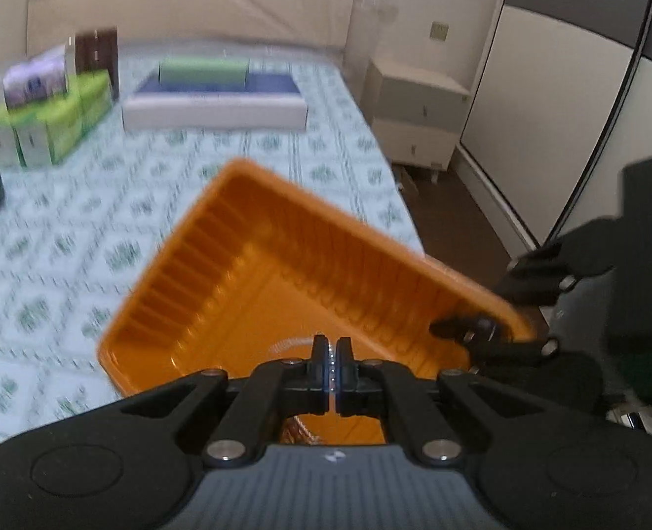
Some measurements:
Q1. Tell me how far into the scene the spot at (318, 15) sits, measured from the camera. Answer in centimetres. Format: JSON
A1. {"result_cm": 126.9}

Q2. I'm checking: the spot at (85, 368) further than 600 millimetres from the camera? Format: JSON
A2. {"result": false}

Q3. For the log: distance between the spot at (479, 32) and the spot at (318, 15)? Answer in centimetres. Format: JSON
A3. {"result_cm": 79.9}

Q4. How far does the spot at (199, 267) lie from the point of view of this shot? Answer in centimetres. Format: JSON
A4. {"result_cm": 29.8}

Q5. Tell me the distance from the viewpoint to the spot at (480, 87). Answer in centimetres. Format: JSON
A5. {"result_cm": 152.6}

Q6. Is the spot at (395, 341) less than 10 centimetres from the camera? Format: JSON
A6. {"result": false}

